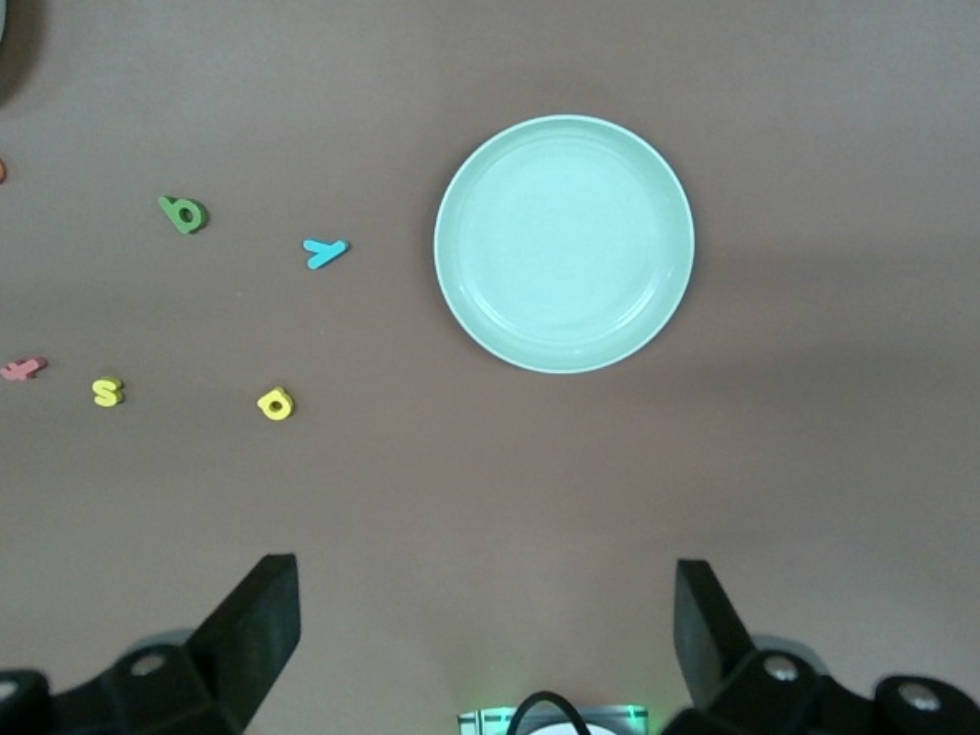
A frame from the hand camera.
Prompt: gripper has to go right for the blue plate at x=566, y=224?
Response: yes

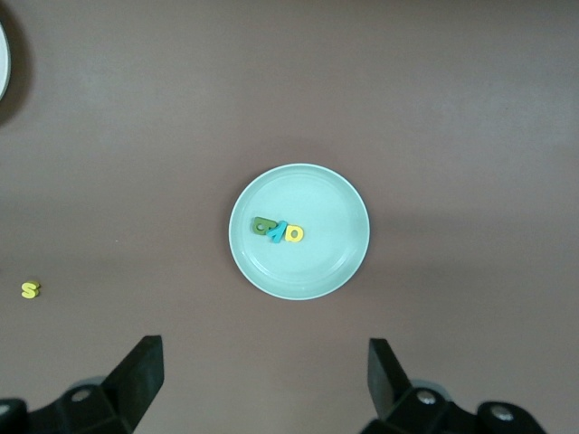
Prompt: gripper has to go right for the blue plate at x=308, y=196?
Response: yes

